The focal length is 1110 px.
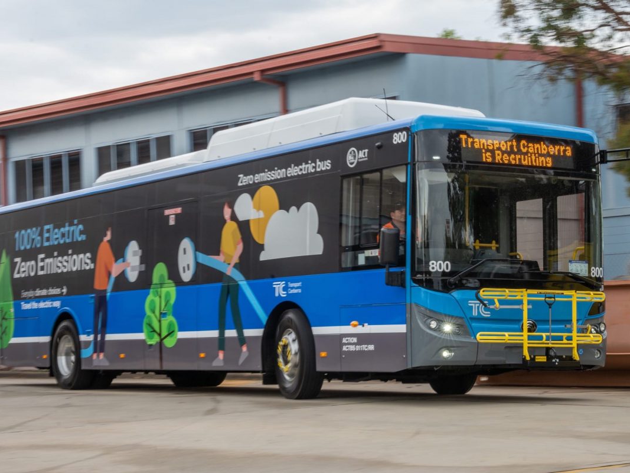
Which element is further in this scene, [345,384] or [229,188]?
[345,384]

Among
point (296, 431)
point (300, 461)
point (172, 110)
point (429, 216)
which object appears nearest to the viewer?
point (300, 461)

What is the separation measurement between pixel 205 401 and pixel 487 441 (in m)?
6.60

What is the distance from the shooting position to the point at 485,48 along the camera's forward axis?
27.0 metres

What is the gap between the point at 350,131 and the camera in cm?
1371

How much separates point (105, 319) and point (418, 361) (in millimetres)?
7746

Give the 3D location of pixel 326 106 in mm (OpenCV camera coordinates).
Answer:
(153, -1690, 14452)

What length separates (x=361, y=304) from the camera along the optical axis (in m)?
13.1

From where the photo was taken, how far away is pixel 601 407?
12254mm

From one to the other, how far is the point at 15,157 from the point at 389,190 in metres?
26.0

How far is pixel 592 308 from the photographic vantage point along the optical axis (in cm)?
1315

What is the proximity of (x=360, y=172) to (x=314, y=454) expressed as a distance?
547cm

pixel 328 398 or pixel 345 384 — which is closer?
pixel 328 398

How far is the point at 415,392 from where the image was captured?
16409 millimetres

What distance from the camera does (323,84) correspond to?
88.5ft

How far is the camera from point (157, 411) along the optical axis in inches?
517

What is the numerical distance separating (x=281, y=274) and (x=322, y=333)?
1.19 metres

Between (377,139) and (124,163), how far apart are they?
67.6 ft

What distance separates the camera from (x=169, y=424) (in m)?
11.3

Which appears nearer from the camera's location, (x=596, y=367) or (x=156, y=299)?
(x=596, y=367)

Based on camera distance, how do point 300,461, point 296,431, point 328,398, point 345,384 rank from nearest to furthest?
point 300,461, point 296,431, point 328,398, point 345,384

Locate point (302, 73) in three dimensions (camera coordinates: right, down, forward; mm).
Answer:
(-305, -4021, 27426)

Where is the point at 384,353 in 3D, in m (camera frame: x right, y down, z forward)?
(0.80, 1.33, 12.71)
